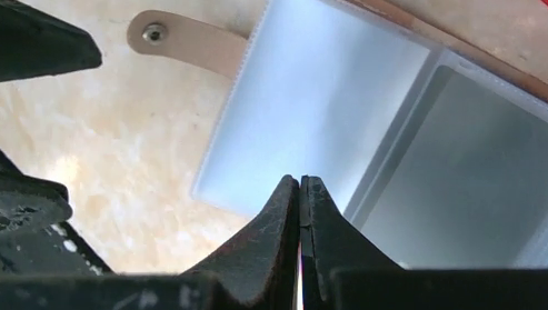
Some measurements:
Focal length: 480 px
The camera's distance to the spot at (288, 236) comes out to 10 centimetres.
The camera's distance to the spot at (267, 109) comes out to 15 centimetres.
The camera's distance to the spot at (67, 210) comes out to 13 centimetres.
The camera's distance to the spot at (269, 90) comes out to 15 centimetres.
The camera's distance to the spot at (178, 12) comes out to 24 centimetres.
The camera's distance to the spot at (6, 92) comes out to 34 centimetres.
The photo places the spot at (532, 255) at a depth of 15 centimetres.
